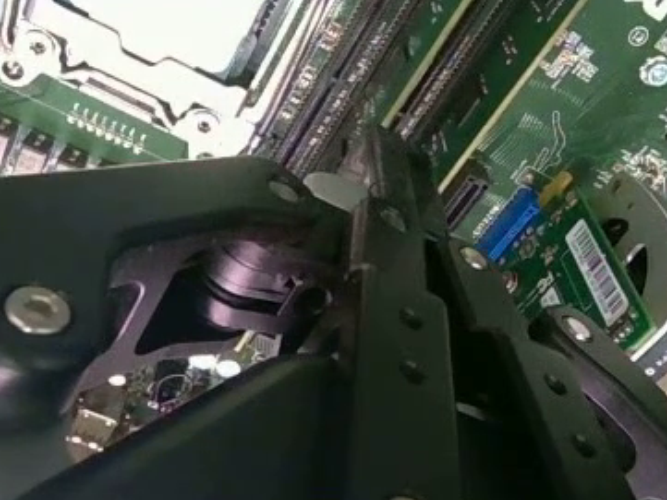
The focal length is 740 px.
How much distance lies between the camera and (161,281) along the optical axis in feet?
0.335

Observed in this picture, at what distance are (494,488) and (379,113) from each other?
12.5 cm

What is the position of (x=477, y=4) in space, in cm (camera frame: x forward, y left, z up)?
(17.6, -3.5, 6.0)

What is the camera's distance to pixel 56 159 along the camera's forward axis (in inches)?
8.14

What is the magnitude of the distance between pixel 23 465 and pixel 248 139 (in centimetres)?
14.2

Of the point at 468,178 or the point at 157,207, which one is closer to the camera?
the point at 157,207

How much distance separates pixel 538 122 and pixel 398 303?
0.388 feet

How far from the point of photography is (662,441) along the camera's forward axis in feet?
0.353

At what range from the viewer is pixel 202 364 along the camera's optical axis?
253 mm

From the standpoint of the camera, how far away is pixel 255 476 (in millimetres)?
72

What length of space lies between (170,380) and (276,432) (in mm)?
184

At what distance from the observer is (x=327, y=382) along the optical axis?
88mm

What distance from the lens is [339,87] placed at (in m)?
0.193

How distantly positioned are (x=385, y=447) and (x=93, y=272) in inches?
1.46

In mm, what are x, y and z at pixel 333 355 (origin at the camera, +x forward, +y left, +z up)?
(94, 0, -13)

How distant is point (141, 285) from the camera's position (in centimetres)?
9.8

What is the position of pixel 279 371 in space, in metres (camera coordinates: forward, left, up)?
(0.087, 0.006, -0.014)

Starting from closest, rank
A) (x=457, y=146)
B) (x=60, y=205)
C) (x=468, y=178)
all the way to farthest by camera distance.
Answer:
(x=60, y=205) < (x=457, y=146) < (x=468, y=178)

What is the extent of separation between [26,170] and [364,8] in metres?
0.104

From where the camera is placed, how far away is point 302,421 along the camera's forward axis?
0.266 feet

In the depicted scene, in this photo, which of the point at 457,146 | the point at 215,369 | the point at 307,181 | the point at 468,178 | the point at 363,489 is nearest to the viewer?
the point at 363,489

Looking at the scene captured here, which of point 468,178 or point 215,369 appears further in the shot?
point 215,369
